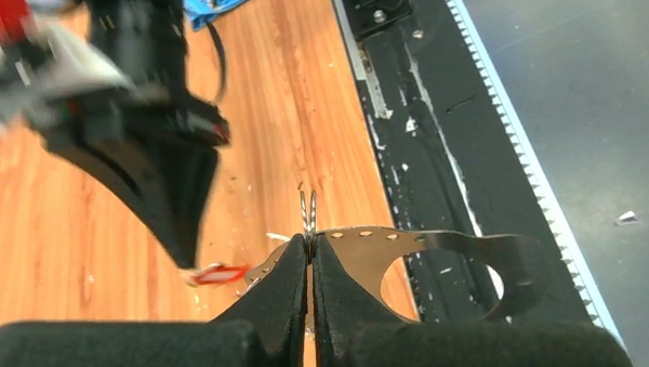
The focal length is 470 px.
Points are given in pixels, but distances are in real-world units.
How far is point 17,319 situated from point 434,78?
0.553 m

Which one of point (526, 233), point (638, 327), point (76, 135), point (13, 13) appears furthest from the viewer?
point (526, 233)

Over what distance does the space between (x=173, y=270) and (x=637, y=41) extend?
489mm

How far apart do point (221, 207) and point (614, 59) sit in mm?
398

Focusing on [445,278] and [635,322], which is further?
[445,278]

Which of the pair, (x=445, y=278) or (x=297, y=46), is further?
(x=297, y=46)

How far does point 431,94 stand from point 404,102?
0.089 ft

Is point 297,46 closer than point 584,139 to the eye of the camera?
No

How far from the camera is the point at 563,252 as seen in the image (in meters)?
0.364

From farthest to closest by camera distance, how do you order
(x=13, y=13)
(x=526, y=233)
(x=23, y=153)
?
(x=23, y=153) > (x=526, y=233) > (x=13, y=13)

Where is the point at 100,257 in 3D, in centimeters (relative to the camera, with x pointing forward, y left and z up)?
(53.7, 26.3, -8.6)

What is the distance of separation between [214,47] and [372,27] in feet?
0.700

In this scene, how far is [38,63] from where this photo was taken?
0.191m

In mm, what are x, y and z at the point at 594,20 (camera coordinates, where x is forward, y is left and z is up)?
(430, -246, 149)

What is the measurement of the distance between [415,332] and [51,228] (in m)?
0.659

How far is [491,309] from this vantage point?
0.368 m

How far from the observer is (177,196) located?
0.281m

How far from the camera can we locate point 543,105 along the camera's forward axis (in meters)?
0.416

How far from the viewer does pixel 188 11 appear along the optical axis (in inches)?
24.86

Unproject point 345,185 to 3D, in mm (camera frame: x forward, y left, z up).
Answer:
(458, -20, -2)

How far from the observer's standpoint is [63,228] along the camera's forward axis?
578 millimetres

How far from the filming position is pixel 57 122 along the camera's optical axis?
229 millimetres

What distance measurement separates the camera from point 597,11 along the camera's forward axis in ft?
1.418
